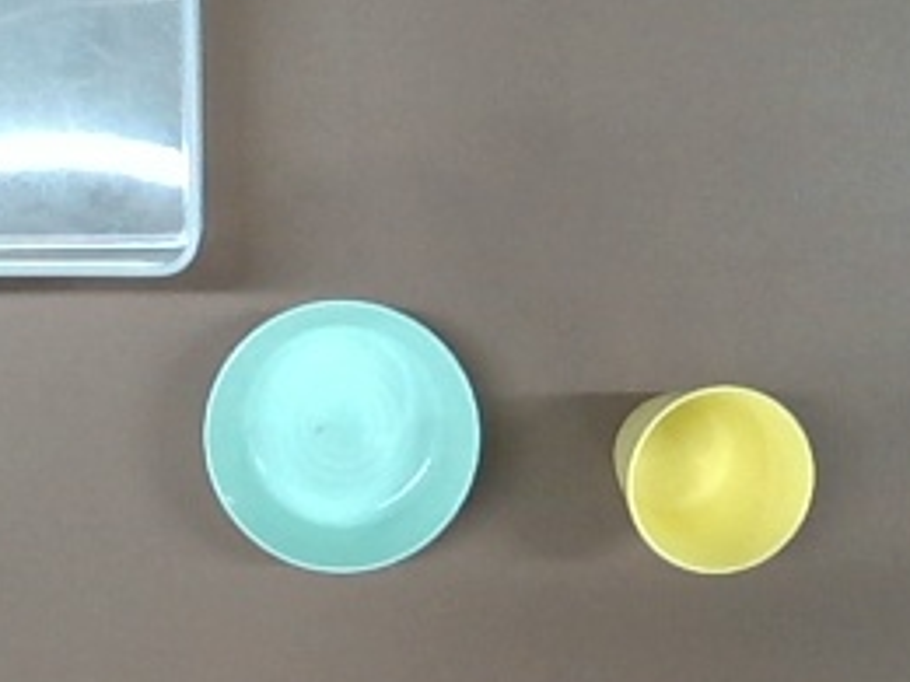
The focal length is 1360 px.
If you covered the right half of this photo with your hand, would most of the cup still be visible? Return JSON.
Answer: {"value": "no"}
If something struck the cup on its left as seen in the photo, would the cup move toward the middle or the edge of the frame? Return JSON.
Answer: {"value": "the edge"}
